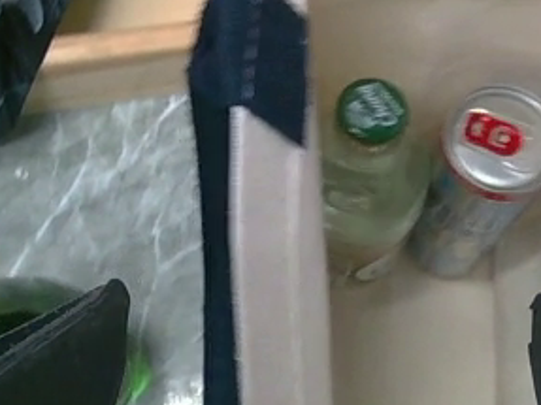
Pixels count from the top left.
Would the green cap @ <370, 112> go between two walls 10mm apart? No.
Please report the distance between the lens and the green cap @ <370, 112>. 27.0cm.
